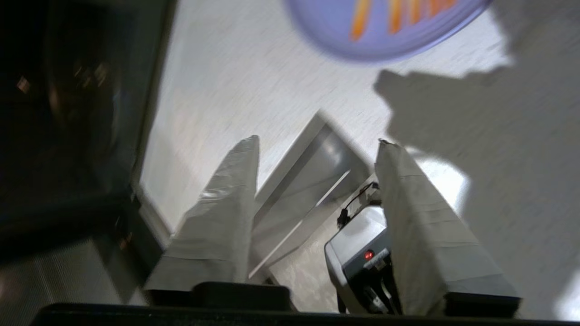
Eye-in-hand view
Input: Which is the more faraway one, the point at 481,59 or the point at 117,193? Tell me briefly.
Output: The point at 117,193, I'd say.
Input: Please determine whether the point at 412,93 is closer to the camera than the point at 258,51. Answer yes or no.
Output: yes
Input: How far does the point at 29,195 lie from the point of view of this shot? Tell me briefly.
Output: 387 mm or so.
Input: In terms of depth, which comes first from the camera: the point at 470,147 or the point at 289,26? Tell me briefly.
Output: Closer: the point at 470,147
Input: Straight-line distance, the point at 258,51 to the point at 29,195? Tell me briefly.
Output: Looks like 360 mm.
